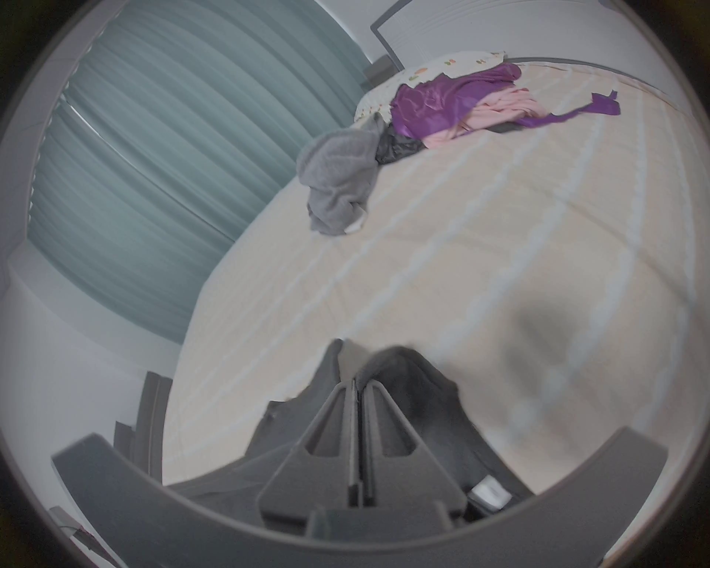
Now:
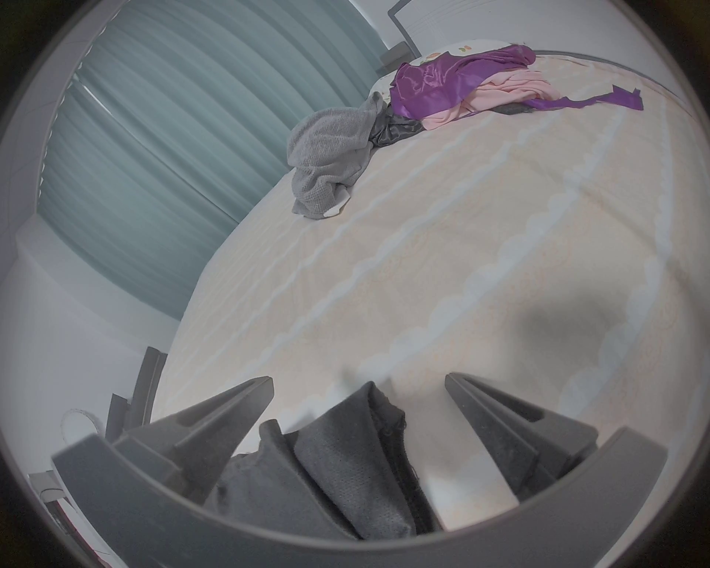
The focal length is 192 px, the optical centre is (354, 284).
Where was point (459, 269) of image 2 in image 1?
[483, 273]
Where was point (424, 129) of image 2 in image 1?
[425, 147]
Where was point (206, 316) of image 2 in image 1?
[219, 336]
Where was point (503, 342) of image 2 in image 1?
[524, 323]
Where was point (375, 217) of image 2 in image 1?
[399, 233]
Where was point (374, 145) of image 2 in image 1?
[379, 163]
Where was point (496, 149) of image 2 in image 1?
[496, 169]
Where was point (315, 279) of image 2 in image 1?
[352, 290]
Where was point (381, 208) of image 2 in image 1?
[403, 224]
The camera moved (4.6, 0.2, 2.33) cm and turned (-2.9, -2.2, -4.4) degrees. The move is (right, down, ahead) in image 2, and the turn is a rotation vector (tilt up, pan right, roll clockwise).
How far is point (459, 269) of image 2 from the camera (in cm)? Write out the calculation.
In image 1: (483, 273)
Lens distortion: too large to triangulate
Estimated depth ≈ 11.2 cm
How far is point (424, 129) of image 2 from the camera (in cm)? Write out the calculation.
In image 1: (425, 147)
Lens distortion: too large to triangulate
Estimated depth ≈ 25.3 cm
